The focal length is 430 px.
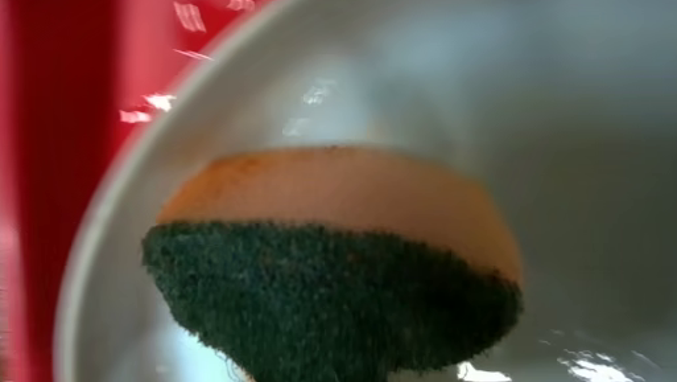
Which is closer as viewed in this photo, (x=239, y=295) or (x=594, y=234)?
(x=239, y=295)

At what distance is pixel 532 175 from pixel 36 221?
0.10 meters

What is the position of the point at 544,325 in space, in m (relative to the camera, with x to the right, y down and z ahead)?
(0.048, 0.031, 0.100)

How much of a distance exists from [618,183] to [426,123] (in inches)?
1.63

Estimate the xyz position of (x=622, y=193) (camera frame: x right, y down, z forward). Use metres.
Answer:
(0.057, 0.001, 0.088)

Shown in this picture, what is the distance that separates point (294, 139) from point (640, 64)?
0.06 meters

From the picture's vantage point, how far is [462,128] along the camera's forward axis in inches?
3.22

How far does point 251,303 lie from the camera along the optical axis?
0.216ft

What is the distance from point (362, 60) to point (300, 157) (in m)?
0.02

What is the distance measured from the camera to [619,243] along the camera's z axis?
9.2cm

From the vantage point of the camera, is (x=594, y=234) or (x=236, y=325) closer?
(x=236, y=325)

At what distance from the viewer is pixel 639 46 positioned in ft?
0.25

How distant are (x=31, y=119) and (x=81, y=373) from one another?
5.5 centimetres

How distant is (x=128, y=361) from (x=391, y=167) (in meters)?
0.07

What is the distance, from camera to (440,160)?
0.274ft

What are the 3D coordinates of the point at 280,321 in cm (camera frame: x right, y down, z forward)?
(-0.9, 2.0, 6.4)

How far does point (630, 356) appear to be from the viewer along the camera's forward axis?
0.338 feet

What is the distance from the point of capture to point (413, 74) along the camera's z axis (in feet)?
0.25

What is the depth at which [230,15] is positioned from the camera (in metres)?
0.07

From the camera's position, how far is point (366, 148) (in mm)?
82
